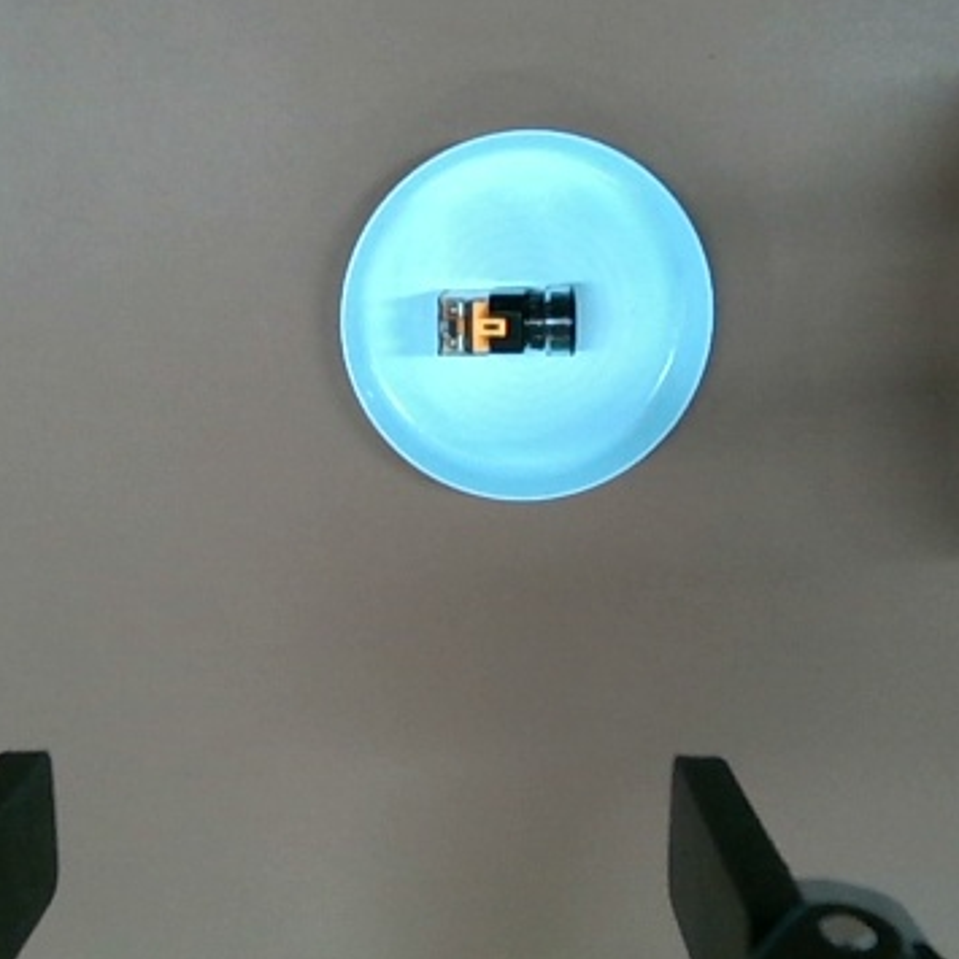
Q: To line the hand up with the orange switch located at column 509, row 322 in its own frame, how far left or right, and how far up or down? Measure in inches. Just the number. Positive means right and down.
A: 1.9, -3.1
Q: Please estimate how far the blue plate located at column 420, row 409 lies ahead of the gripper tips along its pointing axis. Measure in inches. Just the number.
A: 15.3
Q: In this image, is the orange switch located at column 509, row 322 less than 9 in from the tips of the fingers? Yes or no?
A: no
